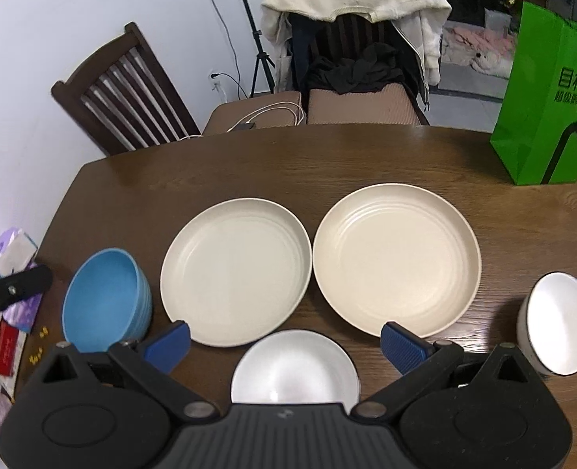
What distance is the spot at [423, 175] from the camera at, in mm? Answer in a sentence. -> The spot at [423, 175] appears at a camera distance of 390 millimeters.
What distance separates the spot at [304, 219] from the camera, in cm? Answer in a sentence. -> The spot at [304, 219] appears at a camera distance of 38.8 centimeters.
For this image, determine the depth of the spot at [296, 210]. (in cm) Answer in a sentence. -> The z-distance from the camera to the spot at [296, 210] is 39.8 centimeters.
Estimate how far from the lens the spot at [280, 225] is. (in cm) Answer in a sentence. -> The spot at [280, 225] has a depth from the camera of 37.0 centimeters.
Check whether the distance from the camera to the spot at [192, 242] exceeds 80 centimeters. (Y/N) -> N
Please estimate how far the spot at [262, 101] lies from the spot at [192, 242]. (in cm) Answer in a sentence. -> Between the spot at [262, 101] and the spot at [192, 242], the distance is 85.4 centimeters.
